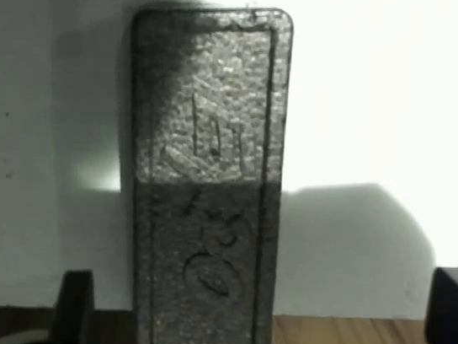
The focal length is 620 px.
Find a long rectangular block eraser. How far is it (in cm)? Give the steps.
Location: (210, 185)
Edge pixels: (131, 183), (281, 191)
Size in the image = √((281 - 131)² + (191 - 183)²) = 150 px
Real size ≈ 5.0 cm
Depth = focal length × real size / size in the image = 620 × 5.0 / 150 = 20.7 cm
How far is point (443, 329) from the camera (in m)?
0.15
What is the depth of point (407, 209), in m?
0.23
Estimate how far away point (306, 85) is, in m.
0.22
